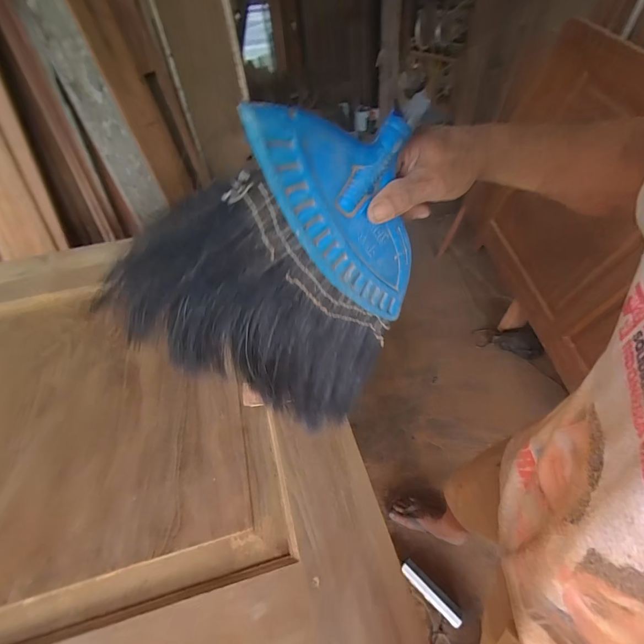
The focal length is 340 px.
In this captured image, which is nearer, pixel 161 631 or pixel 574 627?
pixel 574 627

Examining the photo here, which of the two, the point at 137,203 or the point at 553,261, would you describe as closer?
the point at 553,261

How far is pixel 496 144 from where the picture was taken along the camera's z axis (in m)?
0.291

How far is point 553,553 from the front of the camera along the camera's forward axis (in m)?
0.289

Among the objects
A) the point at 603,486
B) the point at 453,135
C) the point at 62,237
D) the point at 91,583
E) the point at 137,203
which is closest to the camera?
the point at 603,486

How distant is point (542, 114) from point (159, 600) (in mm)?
1672

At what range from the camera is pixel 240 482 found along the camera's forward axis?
0.452 m

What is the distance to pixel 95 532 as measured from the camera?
418mm

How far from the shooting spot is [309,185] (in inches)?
10.18

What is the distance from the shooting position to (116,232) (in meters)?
1.833

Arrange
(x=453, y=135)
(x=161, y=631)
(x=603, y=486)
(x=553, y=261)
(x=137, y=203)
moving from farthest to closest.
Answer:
(x=137, y=203) → (x=553, y=261) → (x=161, y=631) → (x=453, y=135) → (x=603, y=486)

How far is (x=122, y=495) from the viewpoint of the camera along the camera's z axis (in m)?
0.447

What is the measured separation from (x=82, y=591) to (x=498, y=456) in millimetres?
604

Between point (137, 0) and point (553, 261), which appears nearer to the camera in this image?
point (553, 261)

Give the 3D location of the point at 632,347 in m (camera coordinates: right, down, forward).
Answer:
(0.219, 0.018, 0.241)

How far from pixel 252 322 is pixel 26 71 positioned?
1828 millimetres

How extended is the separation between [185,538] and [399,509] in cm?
92.7

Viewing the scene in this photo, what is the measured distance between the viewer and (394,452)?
4.299 ft

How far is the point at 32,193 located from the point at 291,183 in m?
1.811

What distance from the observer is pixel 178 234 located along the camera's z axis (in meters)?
0.230

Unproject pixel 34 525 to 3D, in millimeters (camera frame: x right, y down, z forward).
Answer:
(-365, 258, 433)

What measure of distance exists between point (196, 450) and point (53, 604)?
0.666ft

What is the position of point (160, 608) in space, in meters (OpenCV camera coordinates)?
(-0.170, 0.302, 0.359)
